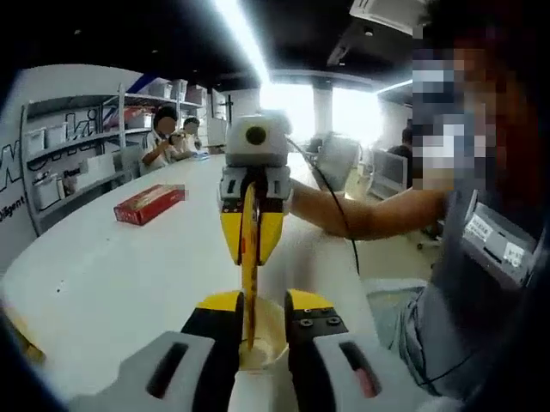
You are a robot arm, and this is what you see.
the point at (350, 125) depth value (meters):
4.13
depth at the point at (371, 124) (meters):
3.96
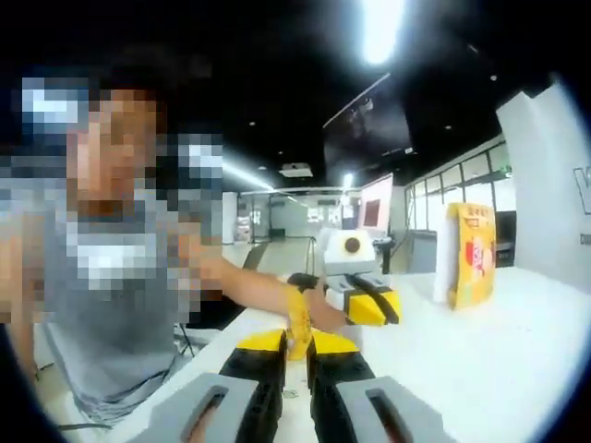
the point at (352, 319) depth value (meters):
0.19
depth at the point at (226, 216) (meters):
4.48
